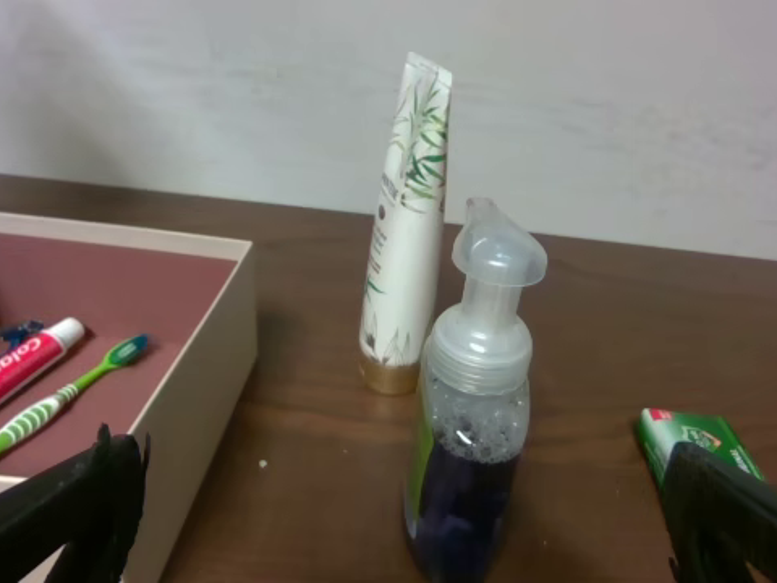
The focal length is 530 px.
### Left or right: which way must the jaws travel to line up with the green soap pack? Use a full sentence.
With the gripper as reference, the green soap pack sits to the right.

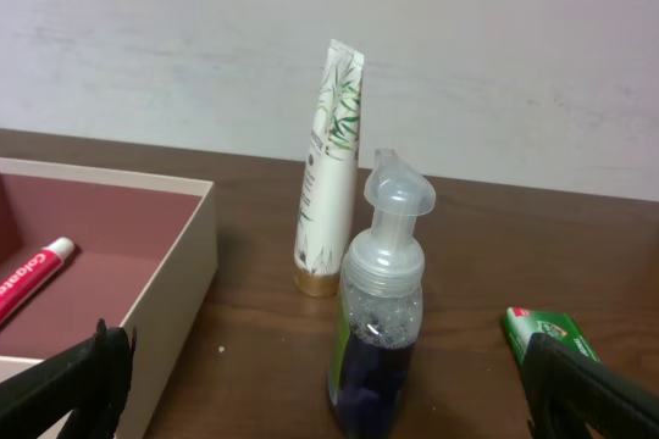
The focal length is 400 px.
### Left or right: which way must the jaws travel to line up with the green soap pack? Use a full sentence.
With the gripper as reference, the green soap pack sits to the right.

